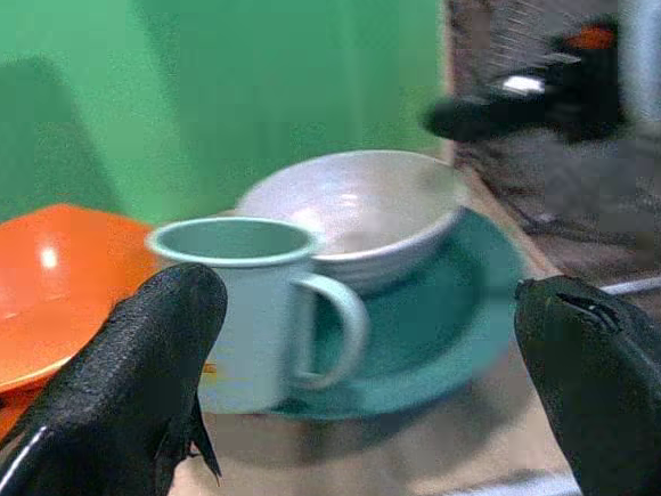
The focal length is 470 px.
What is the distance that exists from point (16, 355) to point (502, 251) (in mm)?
325

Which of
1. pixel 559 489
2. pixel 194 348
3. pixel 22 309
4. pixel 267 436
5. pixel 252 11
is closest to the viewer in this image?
pixel 194 348

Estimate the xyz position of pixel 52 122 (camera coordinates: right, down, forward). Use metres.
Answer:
(-0.239, -0.108, 0.401)

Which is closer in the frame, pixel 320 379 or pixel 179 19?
pixel 320 379

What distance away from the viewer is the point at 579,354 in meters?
0.078

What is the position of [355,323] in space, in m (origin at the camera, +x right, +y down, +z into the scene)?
(0.010, 0.033, 0.203)

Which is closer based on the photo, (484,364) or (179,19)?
(484,364)

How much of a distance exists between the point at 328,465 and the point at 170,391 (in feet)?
0.613

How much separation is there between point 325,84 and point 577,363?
14.88 inches

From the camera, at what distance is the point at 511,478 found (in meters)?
0.218

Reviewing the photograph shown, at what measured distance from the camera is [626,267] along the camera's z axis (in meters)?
0.690

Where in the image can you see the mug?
(246,308)

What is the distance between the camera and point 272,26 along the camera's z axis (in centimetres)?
38.7

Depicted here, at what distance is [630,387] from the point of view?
0.217ft

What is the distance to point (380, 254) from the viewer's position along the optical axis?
274 mm

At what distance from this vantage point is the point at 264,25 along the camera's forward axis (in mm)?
386

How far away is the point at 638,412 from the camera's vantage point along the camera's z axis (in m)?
0.065

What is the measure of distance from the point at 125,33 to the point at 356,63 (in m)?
0.191
